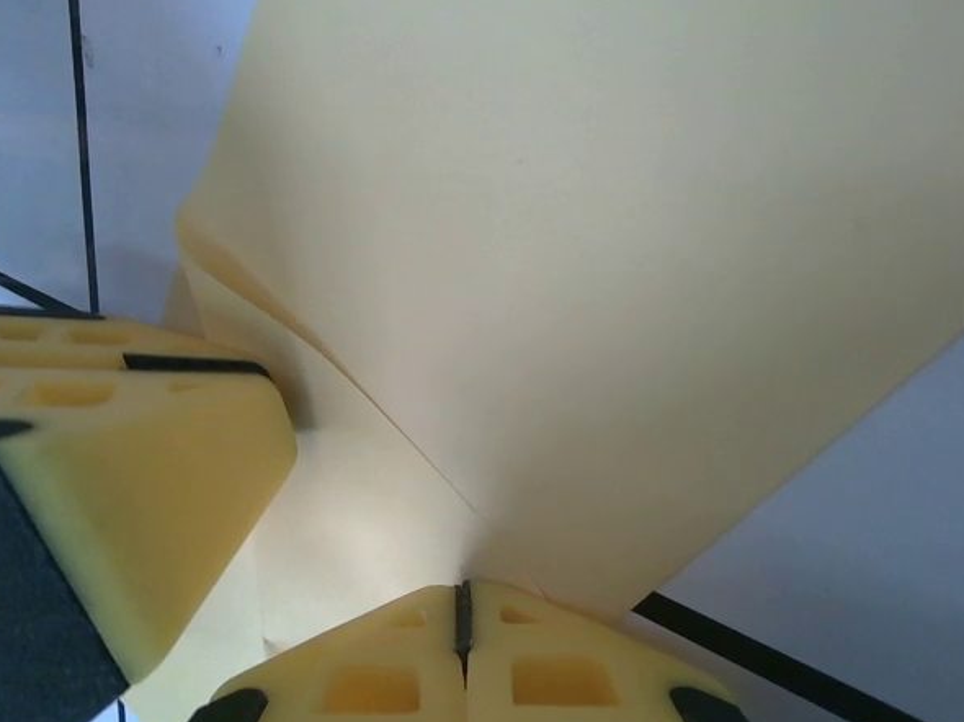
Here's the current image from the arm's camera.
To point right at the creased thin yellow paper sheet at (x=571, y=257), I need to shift 1.1 centimeters to the right and 5.2 centimeters up.
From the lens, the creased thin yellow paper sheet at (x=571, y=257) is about 7.4 centimeters away.
